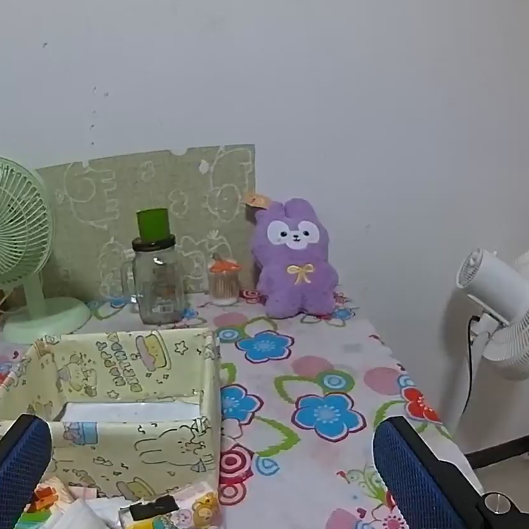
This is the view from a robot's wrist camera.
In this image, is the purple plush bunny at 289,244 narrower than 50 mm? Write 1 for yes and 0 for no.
0

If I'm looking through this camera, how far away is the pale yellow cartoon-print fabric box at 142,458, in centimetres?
27.8 cm

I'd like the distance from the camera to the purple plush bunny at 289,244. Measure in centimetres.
63.5 cm

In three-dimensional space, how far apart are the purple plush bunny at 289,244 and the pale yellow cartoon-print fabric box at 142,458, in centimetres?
45.8 cm

